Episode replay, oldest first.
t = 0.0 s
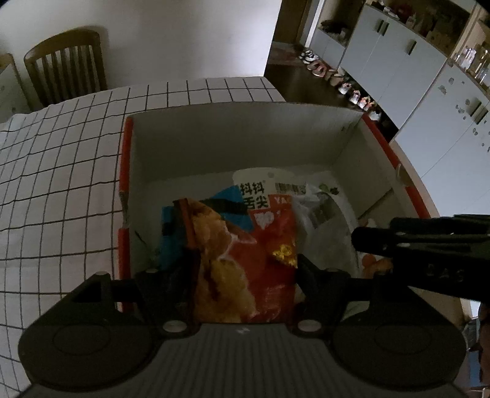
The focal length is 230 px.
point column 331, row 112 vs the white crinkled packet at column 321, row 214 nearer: the white crinkled packet at column 321, row 214
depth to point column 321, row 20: 192.1 cm
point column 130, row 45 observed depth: 73.6 cm
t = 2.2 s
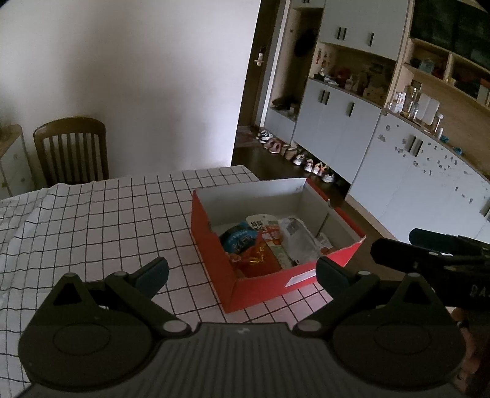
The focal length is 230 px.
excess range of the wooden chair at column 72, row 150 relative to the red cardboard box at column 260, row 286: 61.6 cm
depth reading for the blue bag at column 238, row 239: 40.1 cm
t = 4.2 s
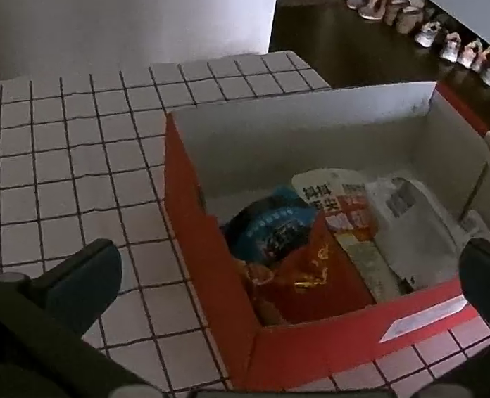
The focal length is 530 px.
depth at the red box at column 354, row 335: 32.9 cm
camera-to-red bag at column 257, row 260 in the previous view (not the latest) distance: 33.8 cm
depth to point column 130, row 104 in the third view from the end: 34.4 cm
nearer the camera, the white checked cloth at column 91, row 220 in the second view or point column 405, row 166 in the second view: the white checked cloth at column 91, row 220 in the second view
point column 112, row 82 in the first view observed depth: 86.3 cm
